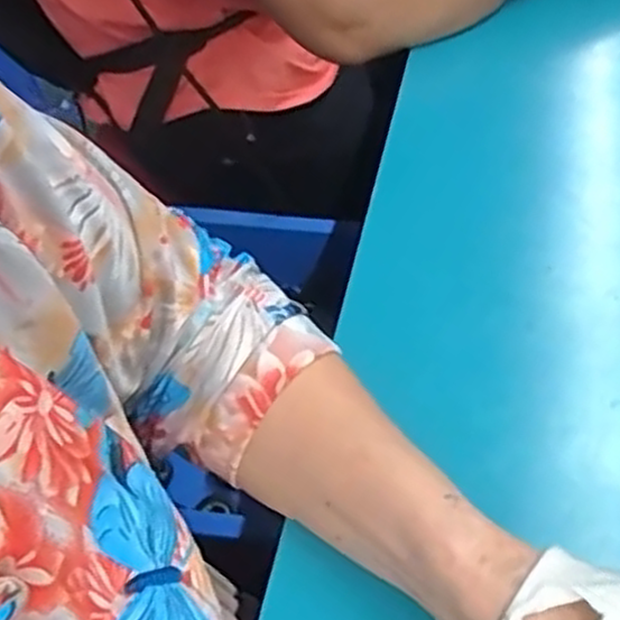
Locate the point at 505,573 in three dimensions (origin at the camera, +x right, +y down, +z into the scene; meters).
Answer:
(0.071, 0.096, 0.276)

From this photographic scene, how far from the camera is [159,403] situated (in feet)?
1.288

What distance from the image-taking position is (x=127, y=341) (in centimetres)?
35.1

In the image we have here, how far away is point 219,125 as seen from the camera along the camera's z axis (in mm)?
827

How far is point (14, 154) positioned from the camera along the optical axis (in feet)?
0.911

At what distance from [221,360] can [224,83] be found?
0.484 m

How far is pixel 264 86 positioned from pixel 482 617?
0.627m

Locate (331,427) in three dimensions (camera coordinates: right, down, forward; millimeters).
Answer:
(11, 51, 341)

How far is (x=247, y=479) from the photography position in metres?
0.377

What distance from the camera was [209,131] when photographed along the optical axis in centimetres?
82.8

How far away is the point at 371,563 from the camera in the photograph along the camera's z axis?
0.331 metres

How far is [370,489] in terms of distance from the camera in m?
0.321

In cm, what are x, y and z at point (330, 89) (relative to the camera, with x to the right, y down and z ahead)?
(2.5, -23.6, 84.0)

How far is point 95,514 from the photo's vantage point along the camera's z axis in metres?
0.262

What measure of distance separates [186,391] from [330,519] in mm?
95

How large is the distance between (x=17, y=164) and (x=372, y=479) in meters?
0.174

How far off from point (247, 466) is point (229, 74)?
51.4 centimetres

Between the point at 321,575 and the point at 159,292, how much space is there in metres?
0.147
